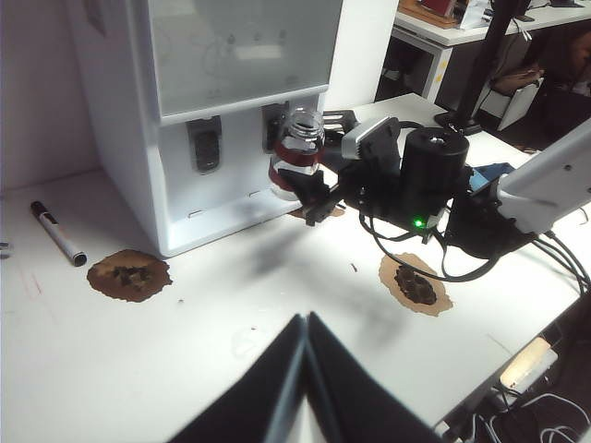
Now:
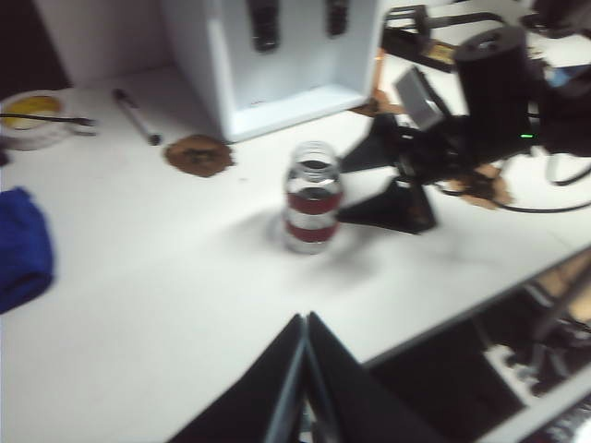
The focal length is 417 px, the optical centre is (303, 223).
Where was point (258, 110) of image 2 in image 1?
[195, 221]
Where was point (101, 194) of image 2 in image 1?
[15, 332]
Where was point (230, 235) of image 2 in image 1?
[171, 373]
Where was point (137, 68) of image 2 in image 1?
[57, 174]
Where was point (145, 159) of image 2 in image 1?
[68, 285]
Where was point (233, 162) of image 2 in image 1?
[169, 281]
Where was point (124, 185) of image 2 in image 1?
[43, 318]
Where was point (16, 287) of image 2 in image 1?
out of view
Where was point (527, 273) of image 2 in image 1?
[478, 386]
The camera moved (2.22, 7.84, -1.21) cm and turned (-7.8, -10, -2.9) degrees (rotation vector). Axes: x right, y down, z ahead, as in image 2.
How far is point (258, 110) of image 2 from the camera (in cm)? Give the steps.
Same point in image 1: (195, 221)
Lens distortion: small
Corrected for the turn = (195, 221) rotated by (7.8, 10, 2.9) degrees = (271, 161)
Disparity in y = 161 - 110 = 51 px
Pixels from centre = 161 - 223 = -62 px
Depth = (focal length · move down - pixels from centre · move ahead) / disparity = (417 · 7.84 - (-62) · (-1.21)) / 51 = (3269.28 - 75.02) / 51 = 3194.26 / 51 = 62.6 cm
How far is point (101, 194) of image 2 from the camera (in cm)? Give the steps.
Same point in image 1: (15, 332)
Lens distortion: small
Corrected for the turn = (15, 332) rotated by (7.8, 10, 2.9) degrees = (114, 254)
Disparity in y = 254 - 194 = 60 px
Pixels from centre = 254 - 223 = 31 px
Depth = (focal length · move down - pixels from centre · move ahead) / disparity = (417 · 7.84 - 31 · (-1.21)) / 60 = (3269.28 - (-37.51)) / 60 = 3306.79 / 60 = 55.1 cm
